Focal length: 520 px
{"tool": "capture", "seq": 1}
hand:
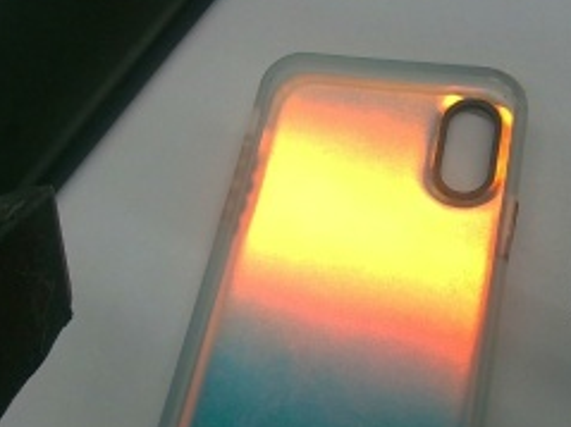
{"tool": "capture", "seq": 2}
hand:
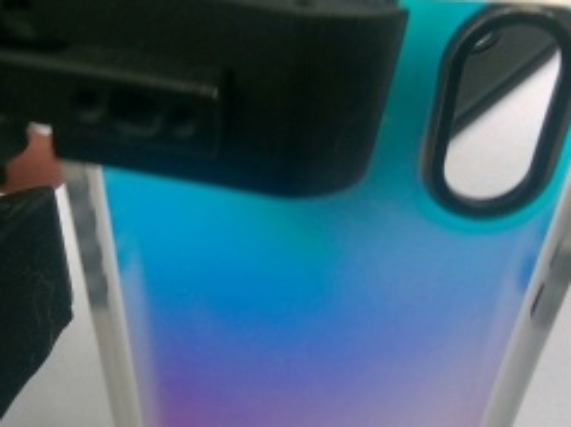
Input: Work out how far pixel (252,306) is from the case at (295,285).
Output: 0.3 in
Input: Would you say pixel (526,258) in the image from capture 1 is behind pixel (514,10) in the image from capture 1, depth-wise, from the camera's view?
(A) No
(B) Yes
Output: (A) No
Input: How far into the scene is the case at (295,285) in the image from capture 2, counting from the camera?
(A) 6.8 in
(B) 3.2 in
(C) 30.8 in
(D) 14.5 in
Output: (B) 3.2 in
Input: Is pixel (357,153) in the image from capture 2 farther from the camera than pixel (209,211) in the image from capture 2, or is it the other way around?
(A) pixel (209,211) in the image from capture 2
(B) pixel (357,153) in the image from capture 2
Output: (A) pixel (209,211) in the image from capture 2
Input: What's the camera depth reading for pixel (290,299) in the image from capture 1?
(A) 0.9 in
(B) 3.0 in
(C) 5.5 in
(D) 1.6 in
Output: (C) 5.5 in
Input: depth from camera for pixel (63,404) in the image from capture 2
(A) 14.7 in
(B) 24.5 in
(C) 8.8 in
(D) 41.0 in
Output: (C) 8.8 in
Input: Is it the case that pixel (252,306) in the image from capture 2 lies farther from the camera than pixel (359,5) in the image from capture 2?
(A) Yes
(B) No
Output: (A) Yes
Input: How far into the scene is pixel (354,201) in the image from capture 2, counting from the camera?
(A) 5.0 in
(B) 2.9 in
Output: (B) 2.9 in
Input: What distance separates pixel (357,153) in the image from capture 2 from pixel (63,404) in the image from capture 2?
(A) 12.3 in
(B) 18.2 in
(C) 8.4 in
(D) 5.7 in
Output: (C) 8.4 in
